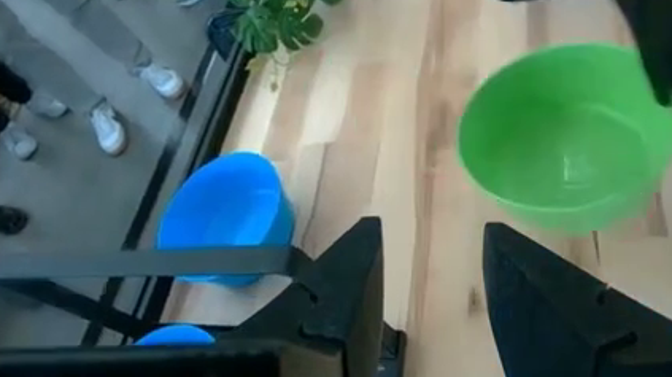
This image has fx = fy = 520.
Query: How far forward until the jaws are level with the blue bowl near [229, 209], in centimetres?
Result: 33.9
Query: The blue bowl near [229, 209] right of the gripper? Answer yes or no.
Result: no
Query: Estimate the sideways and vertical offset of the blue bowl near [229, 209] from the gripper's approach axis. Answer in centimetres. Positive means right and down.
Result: -16.3, 15.9
